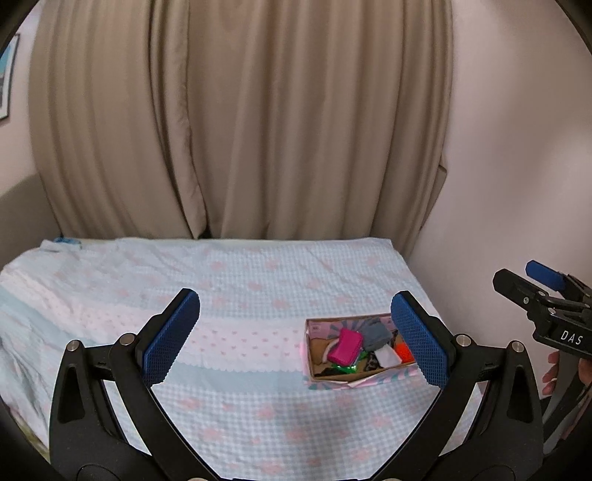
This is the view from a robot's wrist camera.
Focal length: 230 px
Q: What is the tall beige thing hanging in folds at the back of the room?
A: a curtain
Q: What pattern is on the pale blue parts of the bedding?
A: small checks
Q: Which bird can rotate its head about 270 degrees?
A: an owl
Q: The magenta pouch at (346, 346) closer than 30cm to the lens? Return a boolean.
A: False
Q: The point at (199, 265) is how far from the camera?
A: Approx. 80.3cm
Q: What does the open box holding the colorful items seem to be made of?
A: cardboard
